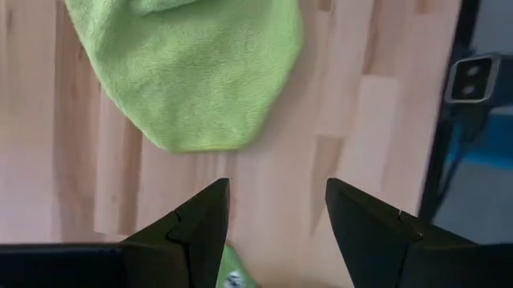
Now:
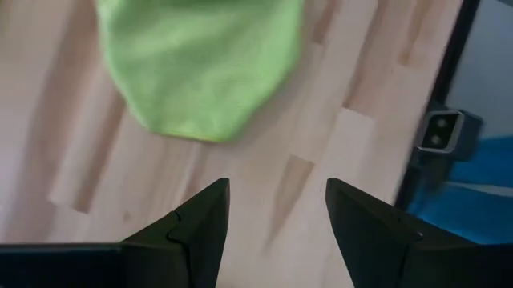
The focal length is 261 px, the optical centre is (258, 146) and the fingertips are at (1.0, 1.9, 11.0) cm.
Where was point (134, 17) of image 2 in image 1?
[120, 40]
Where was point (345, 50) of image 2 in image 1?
[356, 11]
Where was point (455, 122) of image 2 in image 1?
[490, 67]
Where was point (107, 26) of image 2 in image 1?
[95, 57]
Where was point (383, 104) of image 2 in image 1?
[405, 61]
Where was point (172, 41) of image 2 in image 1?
[166, 54]
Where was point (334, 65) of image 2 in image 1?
[346, 31]
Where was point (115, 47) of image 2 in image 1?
[111, 77]
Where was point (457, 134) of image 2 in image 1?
[493, 80]
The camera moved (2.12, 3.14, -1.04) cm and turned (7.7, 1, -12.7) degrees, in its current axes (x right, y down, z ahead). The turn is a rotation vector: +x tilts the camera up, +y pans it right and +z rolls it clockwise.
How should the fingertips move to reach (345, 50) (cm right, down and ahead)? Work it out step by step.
Same point in image 1: (356, 11)
Lens distortion: small
With the camera's turn undone = (356, 11) rotated by (-7.7, -1, 12.7) degrees = (368, 76)
Shift in y = 76 - 50 = 26 px
Pixels from centre = 76 - 146 = -70 px
Depth = (focal length * move down - pixels from centre * move ahead) / shift = (261 * 3.14 - (-70) * (-1.04)) / 26 = (819.54 - 72.8) / 26 = 746.74 / 26 = 28.7 cm
Right of the camera = (x - centre x) * depth / focal length = (345 - 258) * 28.7 / 261 = 9.6 cm
Down from the camera = (y - centre y) * depth / focal length = (50 - 146) * 28.7 / 261 = -10.6 cm
Offset = (right, down, depth) - fingertips = (9.6, -10.6, 28.7) - (1.0, 1.9, 11.0) = (8.6, -12.5, 17.7) cm
Between the fingers? no
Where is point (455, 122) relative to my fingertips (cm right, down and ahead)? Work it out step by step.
Same point in image 1: (490, 67)
Lens distortion: small
With the camera's turn undone = (490, 67) rotated by (-7.7, -1, 12.7) degrees = (485, 155)
Shift in y = 155 - 122 = 33 px
Pixels from centre = 155 - 146 = 9 px
Depth = (focal length * move down - pixels from centre * move ahead) / shift = (261 * 3.14 - 9 * (-1.04)) / 33 = (819.54 - (-9.36)) / 33 = 828.9 / 33 = 25.1 cm
Right of the camera: about 19.3 cm
Down from the camera: about -2.3 cm
Offset = (right, down, depth) - fingertips = (19.3, -2.3, 25.1) - (1.0, 1.9, 11.0) = (18.3, -4.2, 14.1) cm
Between the fingers? no
